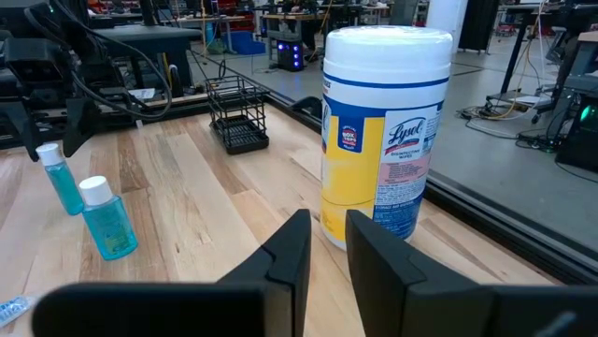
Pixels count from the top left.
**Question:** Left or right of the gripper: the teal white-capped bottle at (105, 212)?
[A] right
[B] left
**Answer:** B

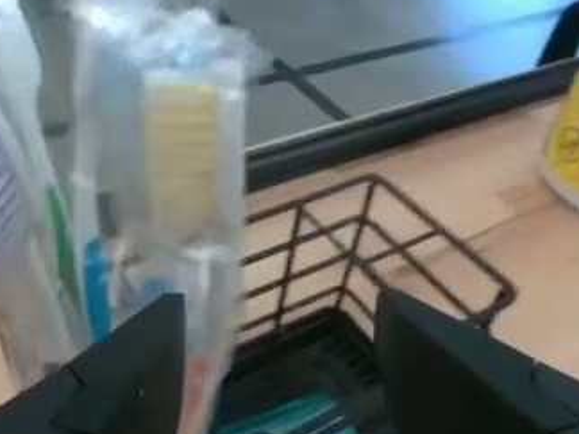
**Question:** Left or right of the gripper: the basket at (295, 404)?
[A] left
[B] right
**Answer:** B

